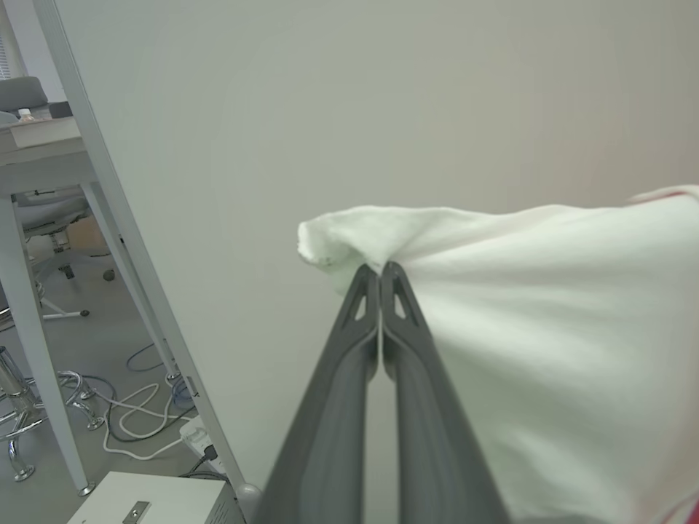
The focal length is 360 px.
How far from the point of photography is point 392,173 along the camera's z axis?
27.1cm

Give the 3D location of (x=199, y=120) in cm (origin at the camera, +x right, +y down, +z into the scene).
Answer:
(-12.3, -11.7, 29.2)

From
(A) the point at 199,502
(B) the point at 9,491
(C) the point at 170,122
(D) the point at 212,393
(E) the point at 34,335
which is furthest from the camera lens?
(B) the point at 9,491

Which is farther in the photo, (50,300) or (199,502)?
(50,300)

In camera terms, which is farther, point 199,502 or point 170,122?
point 199,502

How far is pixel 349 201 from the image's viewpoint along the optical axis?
0.290 meters

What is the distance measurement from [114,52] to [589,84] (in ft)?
1.175

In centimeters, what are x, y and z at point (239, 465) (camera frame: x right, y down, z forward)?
(-15.3, 28.6, 50.7)

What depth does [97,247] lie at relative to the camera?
2314 millimetres

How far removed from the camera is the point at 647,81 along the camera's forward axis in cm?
21.4

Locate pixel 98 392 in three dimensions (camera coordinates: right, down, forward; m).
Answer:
(-0.819, 0.427, 1.181)

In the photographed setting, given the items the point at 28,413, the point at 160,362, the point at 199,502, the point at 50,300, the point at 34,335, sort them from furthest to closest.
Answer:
the point at 50,300 → the point at 160,362 → the point at 28,413 → the point at 34,335 → the point at 199,502

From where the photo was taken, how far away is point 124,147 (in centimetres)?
32.2

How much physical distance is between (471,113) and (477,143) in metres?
0.021

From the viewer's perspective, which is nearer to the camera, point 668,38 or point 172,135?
point 668,38

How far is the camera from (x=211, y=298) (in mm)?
379

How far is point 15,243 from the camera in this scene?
0.655 m

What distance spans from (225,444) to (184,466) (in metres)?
0.521

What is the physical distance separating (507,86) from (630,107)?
8.2cm

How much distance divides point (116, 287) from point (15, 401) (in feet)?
3.734

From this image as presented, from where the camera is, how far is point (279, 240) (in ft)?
1.065

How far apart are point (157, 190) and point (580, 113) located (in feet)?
1.155

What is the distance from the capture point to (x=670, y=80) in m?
0.214
